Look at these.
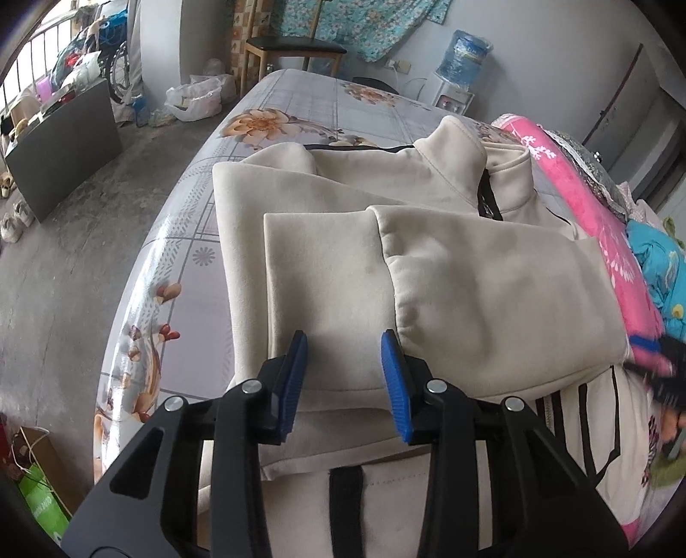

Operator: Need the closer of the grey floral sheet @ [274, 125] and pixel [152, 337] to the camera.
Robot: pixel [152, 337]
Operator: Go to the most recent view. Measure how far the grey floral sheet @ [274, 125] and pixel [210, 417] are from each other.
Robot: about 283 mm
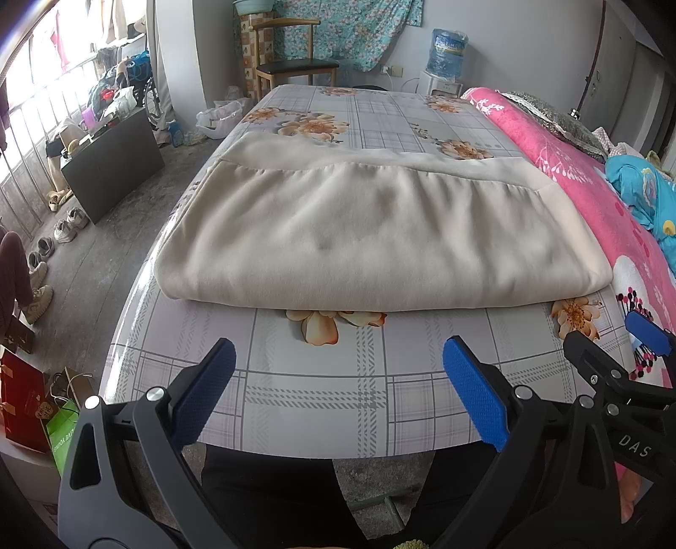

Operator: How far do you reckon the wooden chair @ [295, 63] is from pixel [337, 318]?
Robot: about 1554 mm
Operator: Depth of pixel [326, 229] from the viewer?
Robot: about 216 mm
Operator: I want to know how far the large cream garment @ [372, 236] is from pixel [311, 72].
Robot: about 1377 mm
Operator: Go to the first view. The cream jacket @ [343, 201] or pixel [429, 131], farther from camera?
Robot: pixel [429, 131]
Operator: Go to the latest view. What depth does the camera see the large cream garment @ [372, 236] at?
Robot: about 216 mm
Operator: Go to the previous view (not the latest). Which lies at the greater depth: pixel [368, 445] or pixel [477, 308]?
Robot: pixel [477, 308]
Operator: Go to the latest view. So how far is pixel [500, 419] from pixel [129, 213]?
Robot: about 1456 mm
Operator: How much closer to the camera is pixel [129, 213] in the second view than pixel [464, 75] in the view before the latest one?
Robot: 264 mm
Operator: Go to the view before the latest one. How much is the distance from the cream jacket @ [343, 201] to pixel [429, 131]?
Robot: about 272 mm
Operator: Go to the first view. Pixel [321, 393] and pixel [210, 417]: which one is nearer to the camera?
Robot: pixel [210, 417]
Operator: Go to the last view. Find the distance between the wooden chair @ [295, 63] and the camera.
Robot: about 1128 mm
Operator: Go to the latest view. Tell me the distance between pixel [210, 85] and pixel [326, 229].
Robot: about 1739 mm
